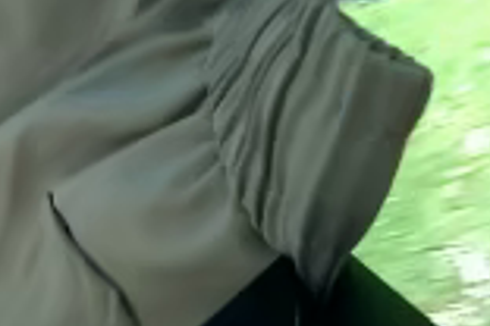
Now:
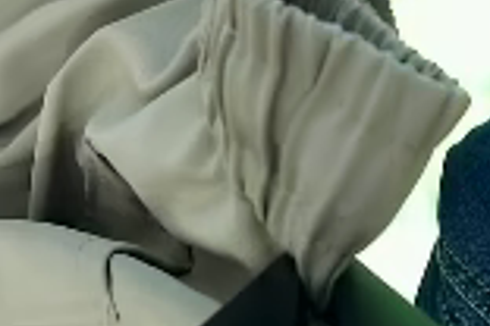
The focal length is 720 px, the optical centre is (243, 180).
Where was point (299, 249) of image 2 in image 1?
moved
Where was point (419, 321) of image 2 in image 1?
on the gripper
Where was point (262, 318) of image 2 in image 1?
on the gripper
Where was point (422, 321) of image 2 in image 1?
on the gripper
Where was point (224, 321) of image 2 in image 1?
on the gripper
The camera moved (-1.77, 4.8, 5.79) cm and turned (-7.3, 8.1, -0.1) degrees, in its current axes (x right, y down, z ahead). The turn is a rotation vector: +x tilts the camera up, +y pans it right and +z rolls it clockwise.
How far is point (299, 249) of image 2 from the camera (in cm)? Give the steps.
In image 1: it moved, so can't triangulate
Estimated depth ~ 14.7 cm
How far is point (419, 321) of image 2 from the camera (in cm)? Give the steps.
In image 1: it moves with the camera, so can't triangulate
Estimated depth ~ 12.4 cm
